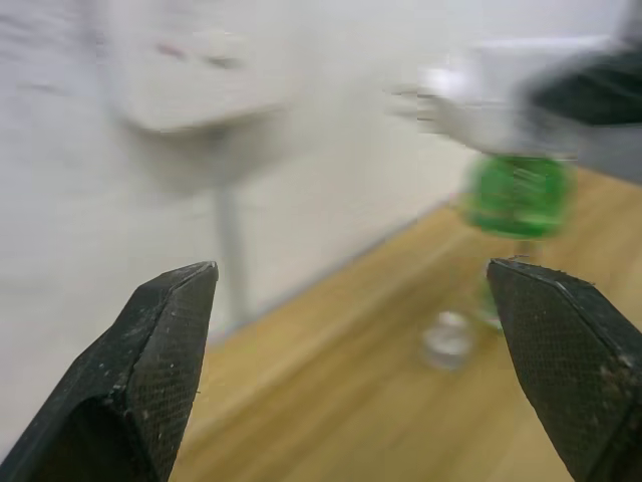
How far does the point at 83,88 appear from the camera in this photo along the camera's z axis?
0.647 feet

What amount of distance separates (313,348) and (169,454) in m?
0.268

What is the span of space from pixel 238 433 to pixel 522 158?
0.245 m

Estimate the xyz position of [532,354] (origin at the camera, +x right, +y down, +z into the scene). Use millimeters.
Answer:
(43, 23, 80)

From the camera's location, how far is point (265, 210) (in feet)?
1.066

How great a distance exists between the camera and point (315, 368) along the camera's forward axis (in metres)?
0.314

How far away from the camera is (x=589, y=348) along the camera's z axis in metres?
0.065

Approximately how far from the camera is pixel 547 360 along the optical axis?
0.246 ft

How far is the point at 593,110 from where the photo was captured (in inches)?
6.12

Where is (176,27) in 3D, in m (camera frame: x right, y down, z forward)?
(-0.070, -0.102, 0.190)

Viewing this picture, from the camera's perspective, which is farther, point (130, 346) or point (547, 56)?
point (547, 56)

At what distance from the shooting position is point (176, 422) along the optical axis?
69 mm

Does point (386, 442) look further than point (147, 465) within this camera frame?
Yes

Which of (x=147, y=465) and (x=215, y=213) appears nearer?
(x=147, y=465)

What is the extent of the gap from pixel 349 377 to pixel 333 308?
7.4 cm

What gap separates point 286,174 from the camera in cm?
32.2

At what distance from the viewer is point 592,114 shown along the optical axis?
0.512 feet

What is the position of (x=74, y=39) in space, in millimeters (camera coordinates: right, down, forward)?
(-117, -95, 187)

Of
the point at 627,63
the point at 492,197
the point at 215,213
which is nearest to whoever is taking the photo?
the point at 627,63

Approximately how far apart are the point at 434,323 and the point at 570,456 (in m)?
0.286

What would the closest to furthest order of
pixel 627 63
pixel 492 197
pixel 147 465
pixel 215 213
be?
1. pixel 147 465
2. pixel 627 63
3. pixel 492 197
4. pixel 215 213

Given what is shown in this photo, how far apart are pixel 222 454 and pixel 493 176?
0.784ft

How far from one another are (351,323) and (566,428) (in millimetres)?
285
